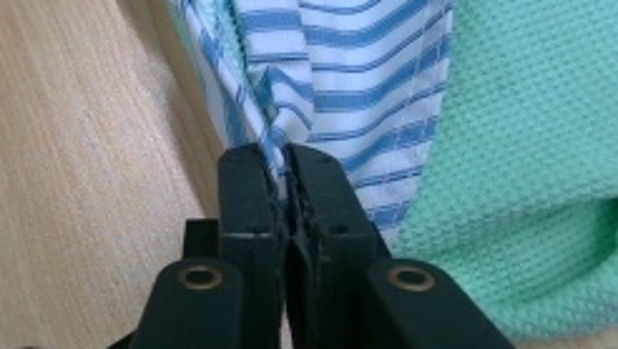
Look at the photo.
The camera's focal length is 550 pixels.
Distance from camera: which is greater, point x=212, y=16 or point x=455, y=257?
Point x=455, y=257

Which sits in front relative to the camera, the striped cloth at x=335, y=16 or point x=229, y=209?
Point x=229, y=209

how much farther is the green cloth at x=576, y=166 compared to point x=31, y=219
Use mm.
Approx. 28 millimeters

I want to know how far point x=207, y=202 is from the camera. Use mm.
Approx. 126 millimeters

